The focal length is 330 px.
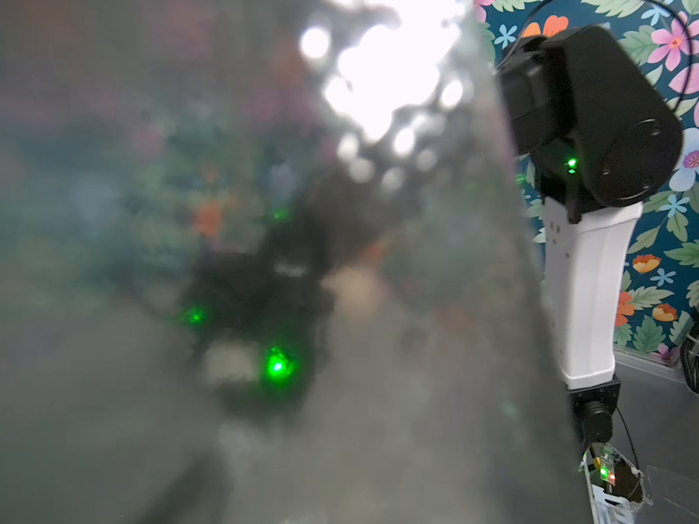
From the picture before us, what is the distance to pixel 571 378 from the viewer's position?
0.31 metres

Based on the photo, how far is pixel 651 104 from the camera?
0.625ft

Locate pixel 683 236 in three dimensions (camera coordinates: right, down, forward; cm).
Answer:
(58.7, -4.1, 54.5)

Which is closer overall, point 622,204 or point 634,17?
point 622,204

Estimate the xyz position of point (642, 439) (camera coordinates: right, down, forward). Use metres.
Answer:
(0.450, 0.255, 0.468)

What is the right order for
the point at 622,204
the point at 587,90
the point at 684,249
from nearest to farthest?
the point at 587,90, the point at 622,204, the point at 684,249

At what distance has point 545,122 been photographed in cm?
20.7

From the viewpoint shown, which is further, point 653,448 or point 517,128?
point 653,448

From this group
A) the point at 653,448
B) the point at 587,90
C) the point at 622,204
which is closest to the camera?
the point at 587,90

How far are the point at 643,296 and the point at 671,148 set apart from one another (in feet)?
1.84

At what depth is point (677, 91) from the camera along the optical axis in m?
0.48

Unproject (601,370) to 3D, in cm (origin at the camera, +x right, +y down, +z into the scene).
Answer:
(25.0, 10.1, 30.7)

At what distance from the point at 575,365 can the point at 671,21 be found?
50.2 centimetres

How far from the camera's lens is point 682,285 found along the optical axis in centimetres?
56.9

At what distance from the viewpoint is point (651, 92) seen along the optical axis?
7.46 inches

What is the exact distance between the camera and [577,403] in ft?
1.07

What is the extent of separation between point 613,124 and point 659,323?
64.1 cm

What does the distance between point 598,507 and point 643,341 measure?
410mm

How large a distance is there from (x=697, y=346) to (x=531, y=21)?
61.7 cm

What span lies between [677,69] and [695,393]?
52.2 centimetres

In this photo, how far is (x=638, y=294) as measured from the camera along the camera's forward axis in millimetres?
606

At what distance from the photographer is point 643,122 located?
192mm

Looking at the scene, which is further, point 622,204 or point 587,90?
point 622,204
